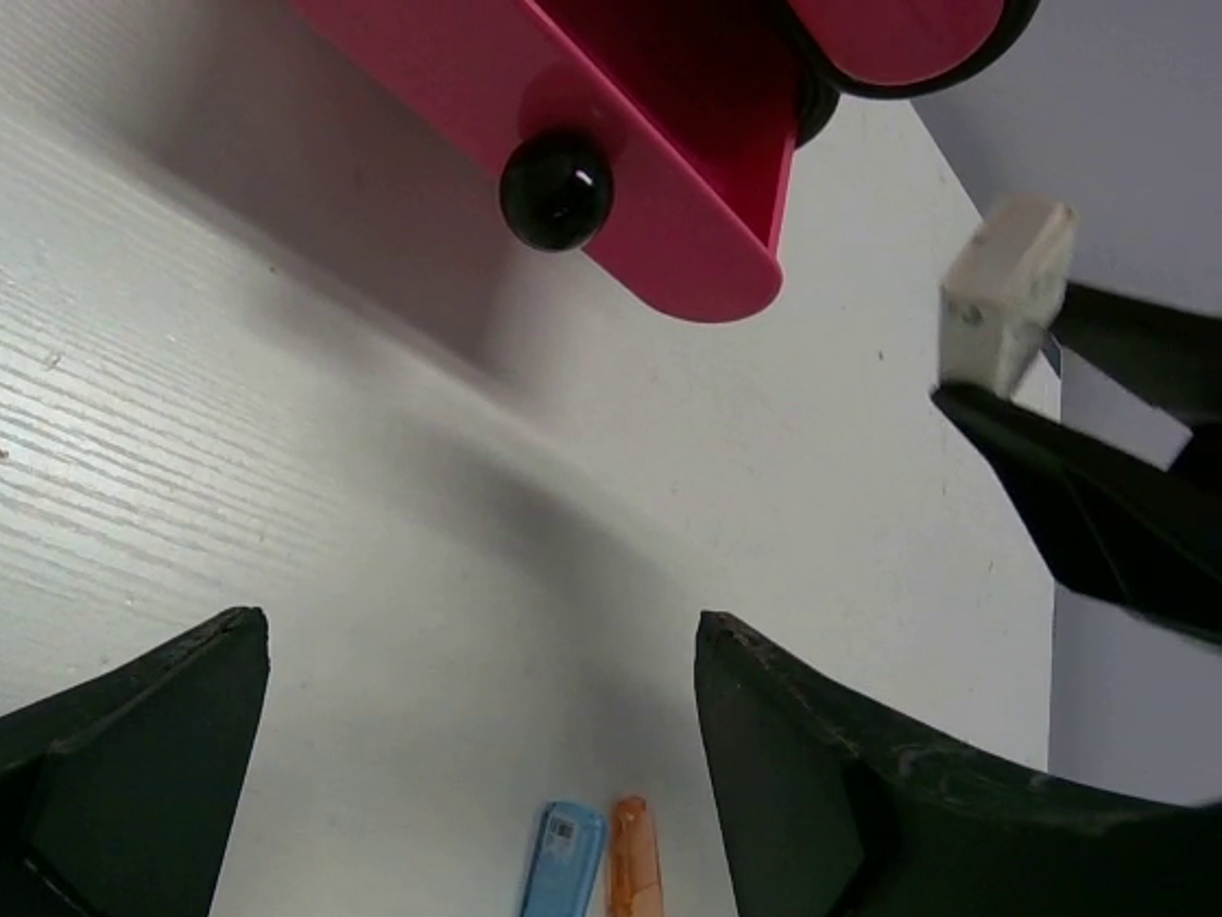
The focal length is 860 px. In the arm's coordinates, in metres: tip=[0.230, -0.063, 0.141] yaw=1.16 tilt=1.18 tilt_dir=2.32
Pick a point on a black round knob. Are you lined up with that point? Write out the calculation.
Black round knob: pixel (555, 184)
Spot straight below the gripper: (167, 631)
Error right in the image ~ 0.051 m
Error up in the image ~ 0.114 m
Image right, in the arm's axes = (cos(yaw), sin(yaw)) = (cos(1.16), sin(1.16)) = (0.399, 0.917)
Image up, in the arm's axes = (-sin(yaw), cos(yaw)) = (-0.917, 0.399)
Move = error right * image right + error up * image up = 0.051 * (0.399, 0.917) + 0.114 * (-0.917, 0.399) = (-0.084, 0.092) m
Target = tip + move = (0.230, -0.063) + (-0.084, 0.092) = (0.146, 0.029) m
Length of the move = sqrt((-0.084)**2 + 0.092**2) = 0.125 m
Lined up (within 0.02 m)? 0.125 >= 0.02, so no
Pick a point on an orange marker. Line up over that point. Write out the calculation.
Orange marker: pixel (633, 883)
Spot straight below the gripper: (167, 631)
Error right in the image ~ 0.197 m
Error up in the image ~ -0.103 m
Image right, in the arm's axes = (cos(yaw), sin(yaw)) = (cos(1.16), sin(1.16)) = (0.399, 0.917)
Image up, in the arm's axes = (-sin(yaw), cos(yaw)) = (-0.917, 0.399)
Move = error right * image right + error up * image up = 0.197 * (0.399, 0.917) + (-0.103) * (-0.917, 0.399) = (0.173, 0.140) m
Target = tip + move = (0.230, -0.063) + (0.173, 0.140) = (0.403, 0.077) m
Length of the move = sqrt(0.173**2 + 0.140**2) = 0.223 m
Lined up before the move (within 0.02 m)? 0.223 >= 0.02, so no
